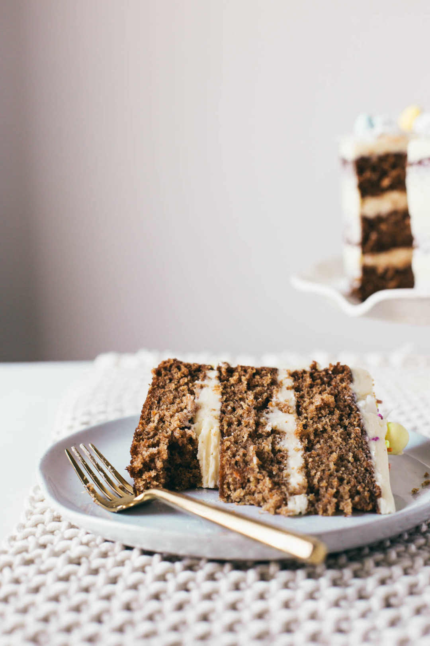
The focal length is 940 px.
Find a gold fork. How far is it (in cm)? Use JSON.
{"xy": [187, 504], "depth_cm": 42.0}
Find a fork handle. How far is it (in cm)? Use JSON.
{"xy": [245, 526], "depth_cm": 39.6}
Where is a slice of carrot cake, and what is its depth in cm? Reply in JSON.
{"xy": [265, 436], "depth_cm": 48.1}
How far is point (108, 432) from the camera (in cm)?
53.6
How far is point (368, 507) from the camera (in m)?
0.436
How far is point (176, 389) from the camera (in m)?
0.516
